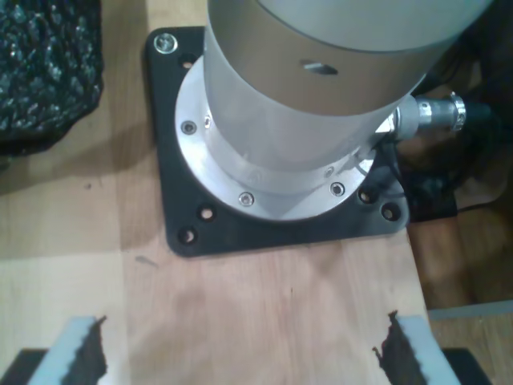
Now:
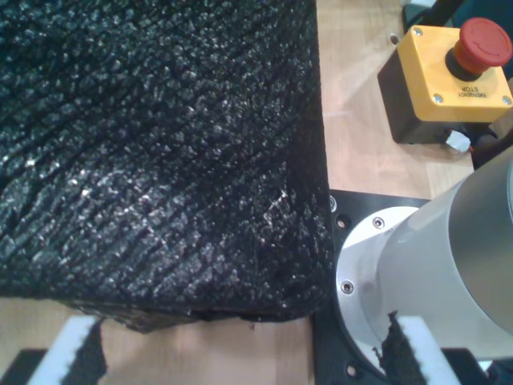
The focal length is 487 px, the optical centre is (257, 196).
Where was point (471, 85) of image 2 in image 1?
out of view
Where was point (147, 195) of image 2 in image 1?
out of view
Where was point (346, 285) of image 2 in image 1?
[188, 126]
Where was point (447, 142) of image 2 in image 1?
out of view
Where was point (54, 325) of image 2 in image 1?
out of view
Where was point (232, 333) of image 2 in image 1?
[65, 196]
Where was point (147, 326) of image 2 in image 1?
out of view
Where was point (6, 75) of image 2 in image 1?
out of view
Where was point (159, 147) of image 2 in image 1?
out of view
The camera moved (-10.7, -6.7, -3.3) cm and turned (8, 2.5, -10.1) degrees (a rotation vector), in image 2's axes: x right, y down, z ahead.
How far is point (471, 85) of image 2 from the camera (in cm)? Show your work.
Match in image 1: out of view, so can't triangulate
Depth ≈ 35.2 cm
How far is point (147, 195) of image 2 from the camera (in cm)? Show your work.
Match in image 1: out of view, so can't triangulate
Depth ≈ 22.6 cm
